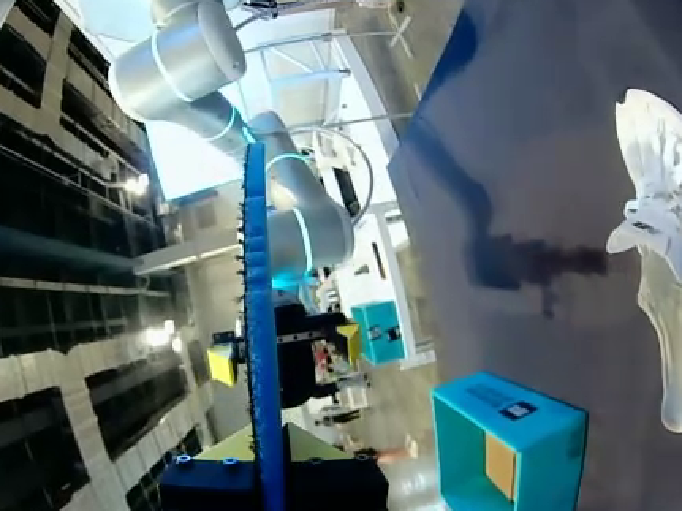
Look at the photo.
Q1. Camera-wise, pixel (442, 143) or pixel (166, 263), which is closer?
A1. pixel (442, 143)

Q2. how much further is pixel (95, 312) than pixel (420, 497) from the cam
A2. 0.96 m

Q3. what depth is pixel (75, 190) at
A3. 4.66 m

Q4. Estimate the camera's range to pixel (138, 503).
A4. 4.27 m

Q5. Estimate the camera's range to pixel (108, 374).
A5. 4.80 m

